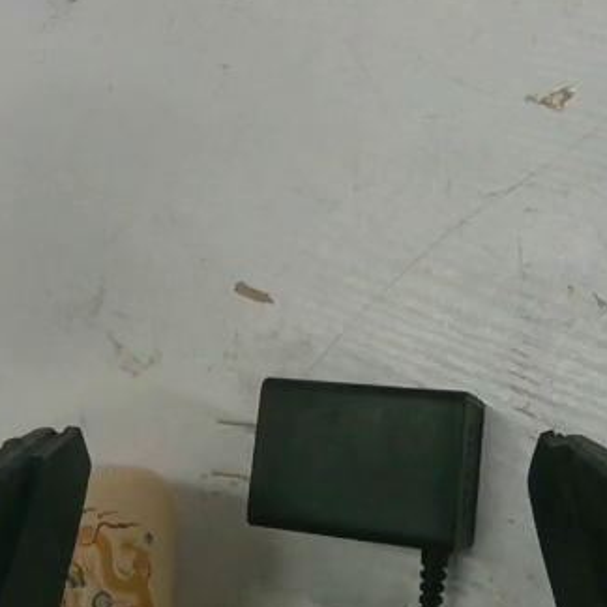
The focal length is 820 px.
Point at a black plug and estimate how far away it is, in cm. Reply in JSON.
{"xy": [368, 463], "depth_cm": 17.9}
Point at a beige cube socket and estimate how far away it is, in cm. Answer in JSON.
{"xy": [98, 602], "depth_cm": 16.7}
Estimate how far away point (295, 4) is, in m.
0.235
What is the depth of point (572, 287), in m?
0.195
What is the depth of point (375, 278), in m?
0.212
